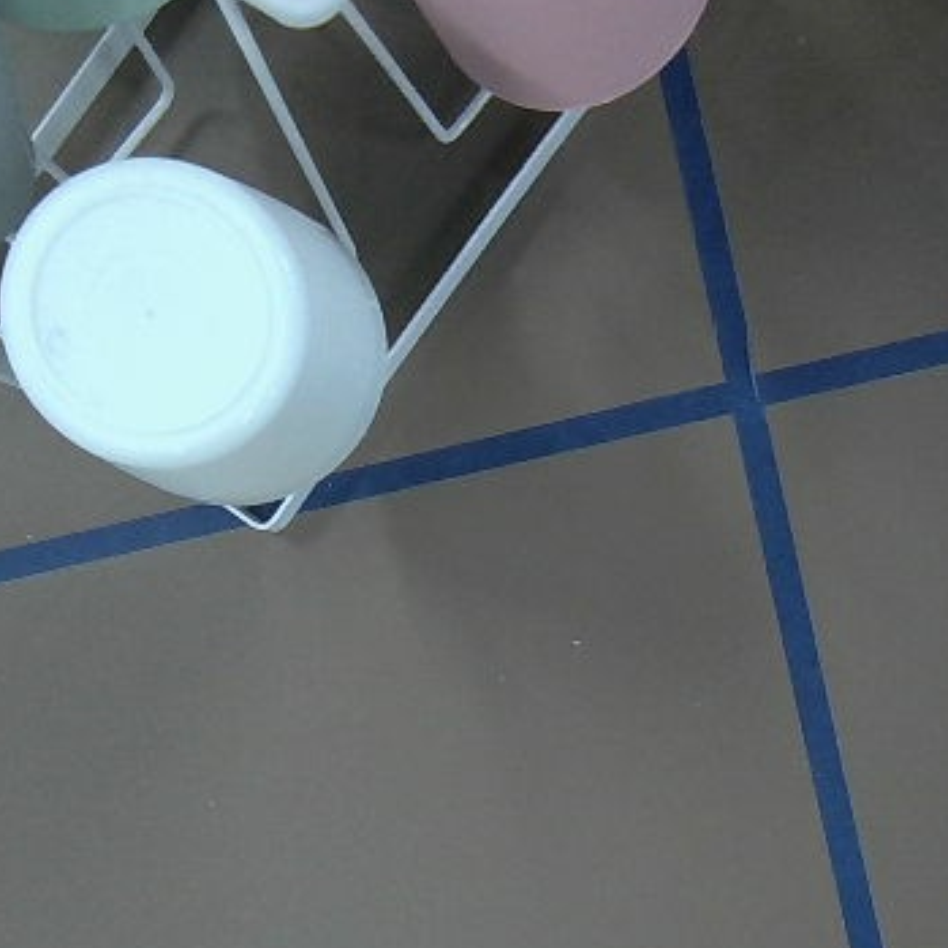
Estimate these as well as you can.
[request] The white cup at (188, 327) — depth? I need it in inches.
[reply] roughly 9.1 inches
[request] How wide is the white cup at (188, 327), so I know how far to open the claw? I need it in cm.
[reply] roughly 7.6 centimetres
